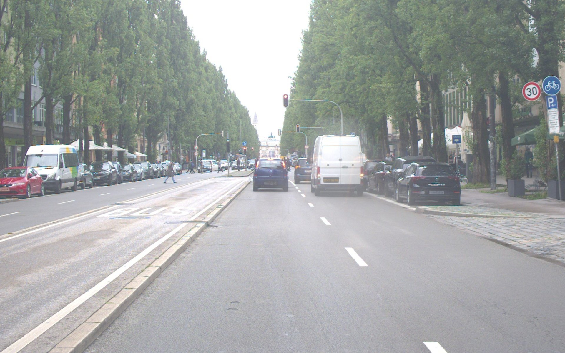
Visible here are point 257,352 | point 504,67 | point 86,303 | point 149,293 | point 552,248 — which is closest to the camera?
point 257,352

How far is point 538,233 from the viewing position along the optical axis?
19.5 m

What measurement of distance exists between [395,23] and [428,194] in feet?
89.4

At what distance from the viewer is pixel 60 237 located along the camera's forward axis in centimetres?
1841

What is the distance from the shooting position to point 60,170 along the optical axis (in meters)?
51.1

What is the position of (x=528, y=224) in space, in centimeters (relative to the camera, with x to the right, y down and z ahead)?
(539, 112, 2194)

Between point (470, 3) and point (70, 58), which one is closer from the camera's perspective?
point (470, 3)

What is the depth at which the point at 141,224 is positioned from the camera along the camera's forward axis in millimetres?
21802

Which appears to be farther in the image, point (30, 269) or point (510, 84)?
point (510, 84)

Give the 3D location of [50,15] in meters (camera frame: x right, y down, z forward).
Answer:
(-13.93, -9.48, 61.14)

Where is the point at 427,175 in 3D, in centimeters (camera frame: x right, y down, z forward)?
(479, 10, 3297)

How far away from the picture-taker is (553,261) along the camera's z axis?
1532 cm

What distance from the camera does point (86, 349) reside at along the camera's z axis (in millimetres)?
7671

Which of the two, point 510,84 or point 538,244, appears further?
point 510,84

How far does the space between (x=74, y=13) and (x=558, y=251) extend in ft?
186

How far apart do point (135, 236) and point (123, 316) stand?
9.11 meters

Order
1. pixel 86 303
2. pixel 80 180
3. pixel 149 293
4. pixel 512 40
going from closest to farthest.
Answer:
1. pixel 86 303
2. pixel 149 293
3. pixel 512 40
4. pixel 80 180

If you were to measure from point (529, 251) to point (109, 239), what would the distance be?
718 centimetres

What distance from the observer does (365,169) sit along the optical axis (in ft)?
135

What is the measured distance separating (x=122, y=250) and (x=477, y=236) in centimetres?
745

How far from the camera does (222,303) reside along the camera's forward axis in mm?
10646

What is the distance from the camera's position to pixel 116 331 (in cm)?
886

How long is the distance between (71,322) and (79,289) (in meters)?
2.39
